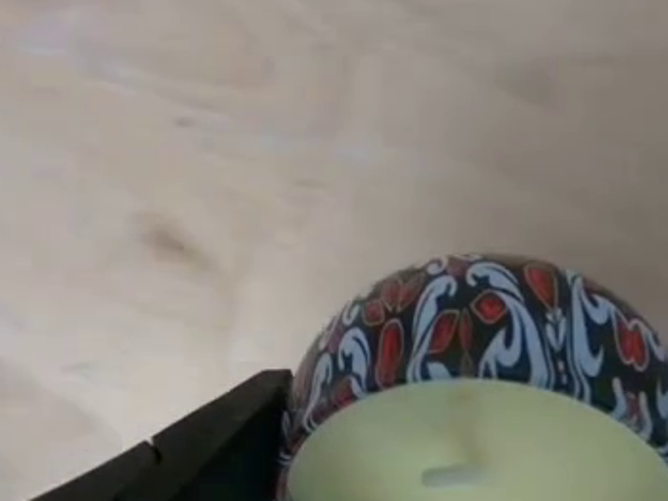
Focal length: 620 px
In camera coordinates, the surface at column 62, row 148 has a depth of 6.8 inches.
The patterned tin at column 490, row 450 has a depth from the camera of 3.0 inches.
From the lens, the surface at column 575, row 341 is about 2.7 inches away.
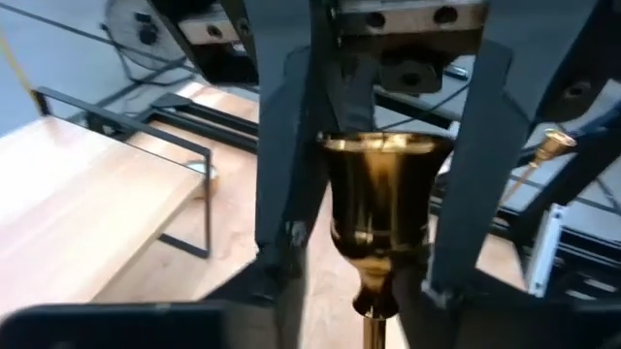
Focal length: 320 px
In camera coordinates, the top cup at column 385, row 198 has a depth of 3.0 inches.
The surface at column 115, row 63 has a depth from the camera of 93.6 inches.
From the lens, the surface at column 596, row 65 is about 3.0 inches away.
